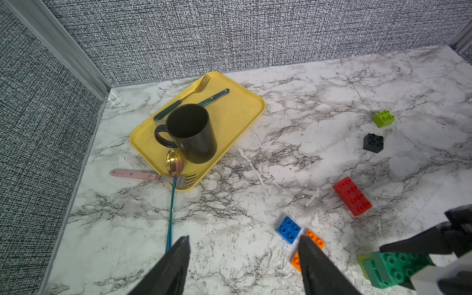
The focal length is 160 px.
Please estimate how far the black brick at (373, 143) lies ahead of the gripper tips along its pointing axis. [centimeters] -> 26.4
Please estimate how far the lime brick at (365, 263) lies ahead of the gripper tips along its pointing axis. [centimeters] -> 8.9
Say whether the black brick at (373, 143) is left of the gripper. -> No
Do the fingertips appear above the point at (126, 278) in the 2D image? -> Yes
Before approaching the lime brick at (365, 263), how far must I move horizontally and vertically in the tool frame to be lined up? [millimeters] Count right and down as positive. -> (189, 169)
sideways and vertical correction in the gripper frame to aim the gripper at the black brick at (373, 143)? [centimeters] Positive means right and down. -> (28.7, 6.1)
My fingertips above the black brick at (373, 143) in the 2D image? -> No
